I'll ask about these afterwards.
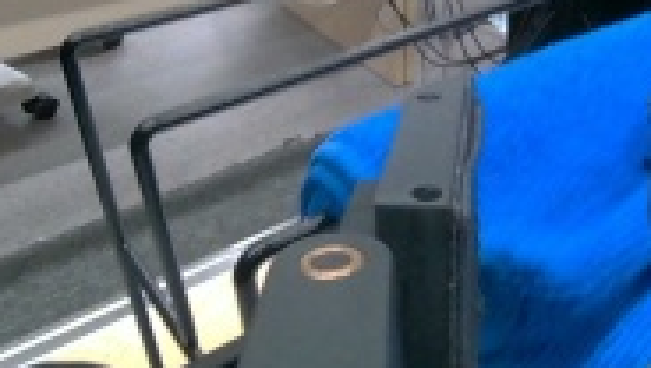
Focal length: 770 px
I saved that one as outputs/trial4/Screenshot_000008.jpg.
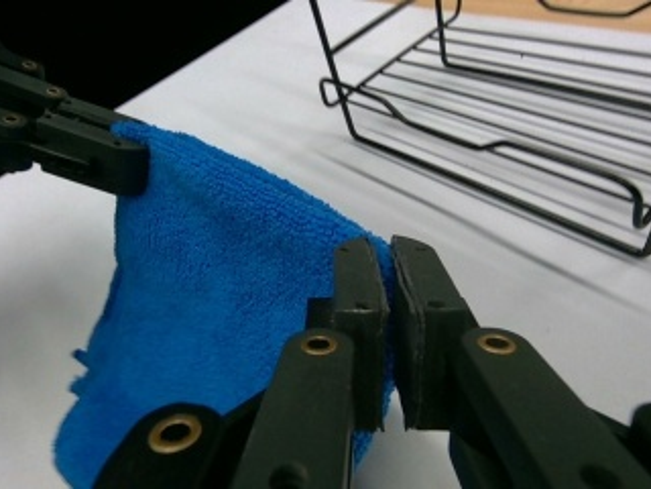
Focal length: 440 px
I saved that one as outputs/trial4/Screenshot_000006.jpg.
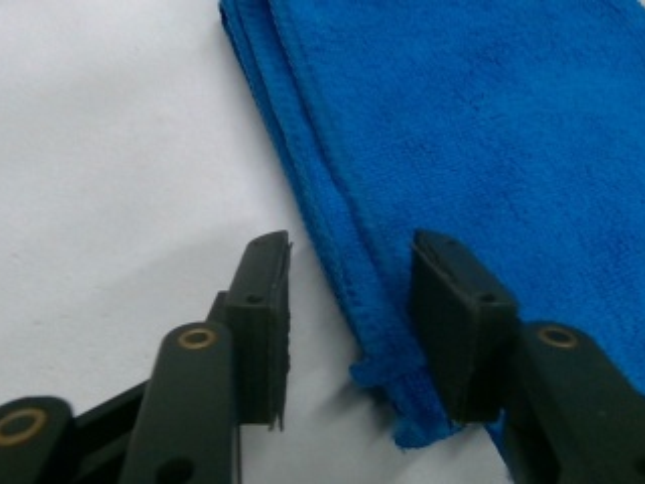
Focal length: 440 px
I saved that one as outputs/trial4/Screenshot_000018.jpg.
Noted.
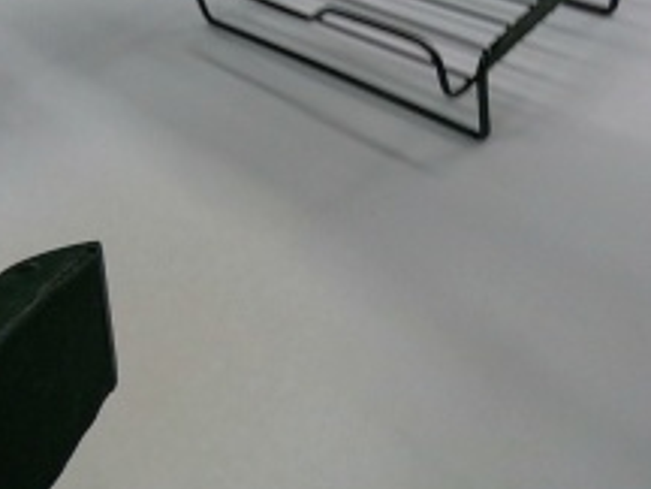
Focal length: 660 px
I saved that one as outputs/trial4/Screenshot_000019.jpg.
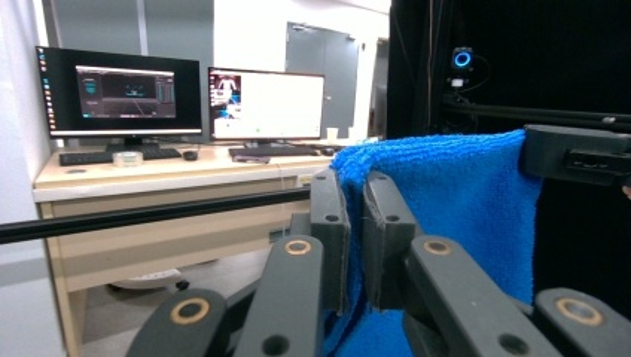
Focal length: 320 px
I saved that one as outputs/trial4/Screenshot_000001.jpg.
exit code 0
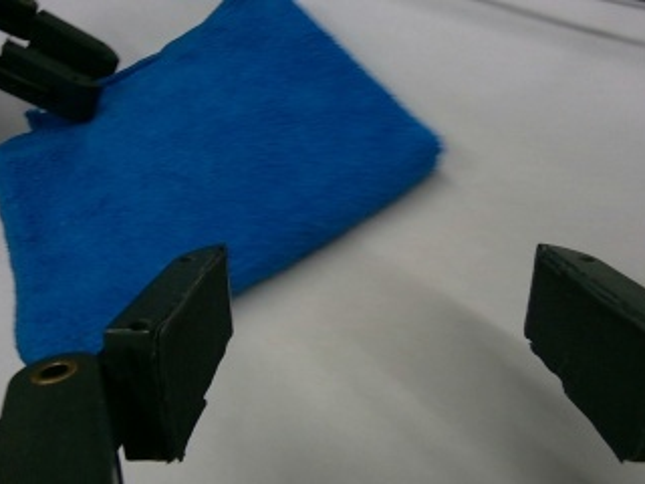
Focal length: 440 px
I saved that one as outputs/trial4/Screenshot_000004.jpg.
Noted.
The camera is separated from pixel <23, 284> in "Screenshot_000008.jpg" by one hundred forty-four centimetres.
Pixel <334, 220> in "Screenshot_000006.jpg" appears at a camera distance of twelve centimetres.
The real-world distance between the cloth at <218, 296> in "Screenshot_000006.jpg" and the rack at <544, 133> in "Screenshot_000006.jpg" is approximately twenty-two centimetres.
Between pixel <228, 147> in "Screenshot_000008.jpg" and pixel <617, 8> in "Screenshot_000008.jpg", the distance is eighty-six centimetres.
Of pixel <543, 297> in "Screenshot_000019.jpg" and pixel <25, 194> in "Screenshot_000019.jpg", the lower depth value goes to pixel <543, 297> in "Screenshot_000019.jpg".
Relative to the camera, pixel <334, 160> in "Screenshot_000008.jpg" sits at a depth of fifteen centimetres.
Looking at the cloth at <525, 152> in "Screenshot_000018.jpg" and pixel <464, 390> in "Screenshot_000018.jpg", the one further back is the cloth at <525, 152> in "Screenshot_000018.jpg".
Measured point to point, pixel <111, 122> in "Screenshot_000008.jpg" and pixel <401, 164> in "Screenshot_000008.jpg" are one hundred seventy-nine centimetres apart.
